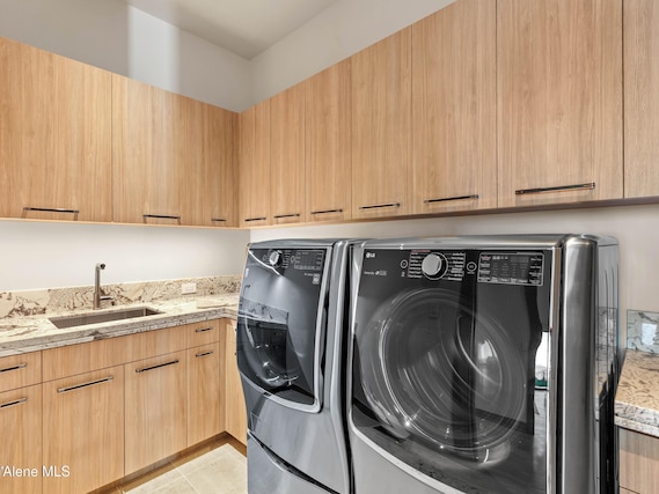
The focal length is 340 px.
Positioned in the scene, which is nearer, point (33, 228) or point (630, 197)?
point (630, 197)

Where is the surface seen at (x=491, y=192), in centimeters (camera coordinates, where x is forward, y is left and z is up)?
(140, -65, 22)

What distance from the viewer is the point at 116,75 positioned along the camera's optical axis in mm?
2065

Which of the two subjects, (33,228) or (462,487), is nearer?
(462,487)

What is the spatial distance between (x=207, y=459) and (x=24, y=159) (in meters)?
2.03

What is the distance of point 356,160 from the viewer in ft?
6.10

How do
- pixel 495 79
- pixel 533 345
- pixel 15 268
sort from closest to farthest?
pixel 533 345, pixel 495 79, pixel 15 268

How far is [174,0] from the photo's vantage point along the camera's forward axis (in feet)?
7.76

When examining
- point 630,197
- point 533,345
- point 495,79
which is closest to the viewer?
point 533,345

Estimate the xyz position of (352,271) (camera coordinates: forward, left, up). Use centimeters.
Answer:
(129, -9, -9)

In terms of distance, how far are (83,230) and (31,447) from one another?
1.27m

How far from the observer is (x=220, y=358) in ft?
7.51

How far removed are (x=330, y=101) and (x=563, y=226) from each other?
134 cm

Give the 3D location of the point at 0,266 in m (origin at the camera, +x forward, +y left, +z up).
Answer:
(1.95, 1.92, -0.11)

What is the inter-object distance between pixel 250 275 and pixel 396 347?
0.87 m

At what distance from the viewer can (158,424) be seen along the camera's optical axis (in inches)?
78.5

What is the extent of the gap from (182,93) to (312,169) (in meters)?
1.47

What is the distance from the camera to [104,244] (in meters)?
2.33

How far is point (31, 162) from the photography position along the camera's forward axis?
5.83 feet

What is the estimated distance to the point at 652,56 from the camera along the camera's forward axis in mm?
1073

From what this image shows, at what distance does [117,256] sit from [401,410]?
221 centimetres

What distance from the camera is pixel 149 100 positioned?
2.22 metres

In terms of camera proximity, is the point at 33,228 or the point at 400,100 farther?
the point at 33,228
